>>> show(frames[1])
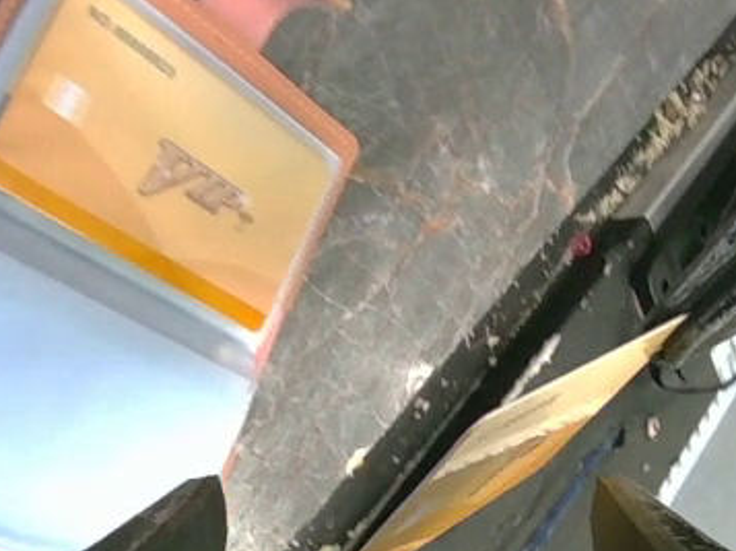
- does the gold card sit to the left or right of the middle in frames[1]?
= left
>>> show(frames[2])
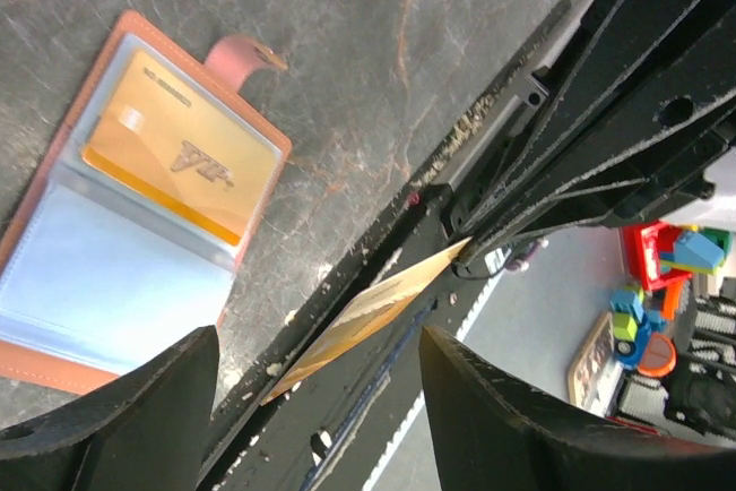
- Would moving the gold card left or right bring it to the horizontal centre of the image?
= right
